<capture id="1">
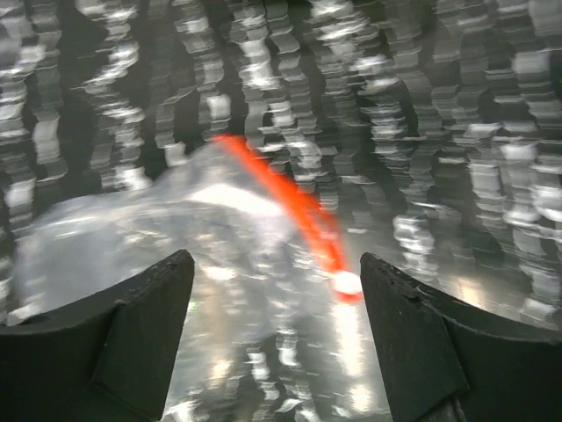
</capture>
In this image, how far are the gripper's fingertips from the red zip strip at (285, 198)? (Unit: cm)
23.7
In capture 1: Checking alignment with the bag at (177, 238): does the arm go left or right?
left
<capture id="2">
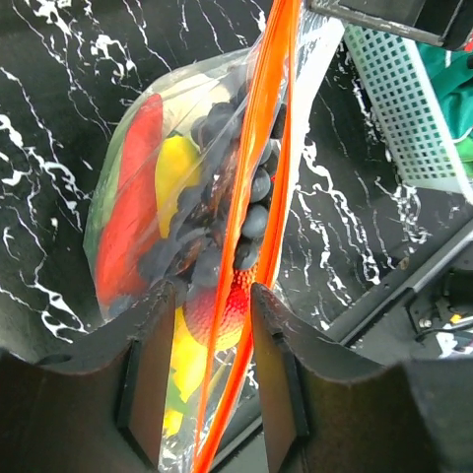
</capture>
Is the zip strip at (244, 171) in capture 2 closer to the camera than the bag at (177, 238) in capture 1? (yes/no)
yes
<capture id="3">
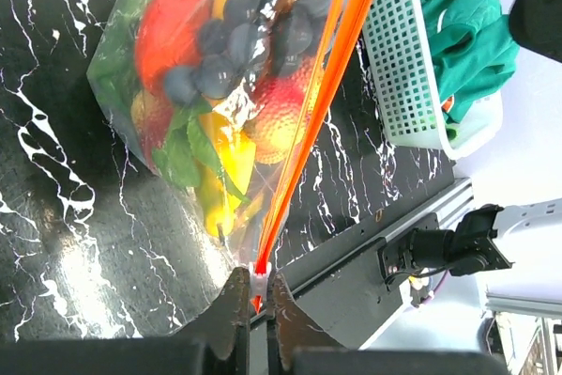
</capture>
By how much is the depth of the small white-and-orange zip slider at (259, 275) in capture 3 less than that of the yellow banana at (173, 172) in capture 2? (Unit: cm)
8.3
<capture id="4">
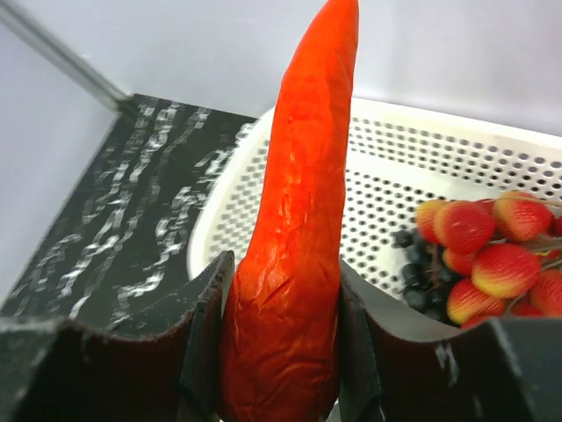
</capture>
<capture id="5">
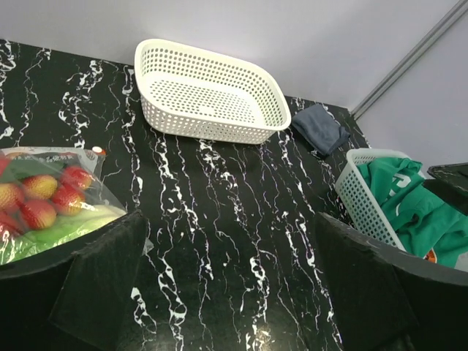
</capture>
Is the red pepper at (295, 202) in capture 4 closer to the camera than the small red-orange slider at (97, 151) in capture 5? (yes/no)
yes
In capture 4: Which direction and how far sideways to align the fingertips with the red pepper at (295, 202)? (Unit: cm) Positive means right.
+0.5
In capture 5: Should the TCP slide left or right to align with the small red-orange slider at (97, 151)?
left
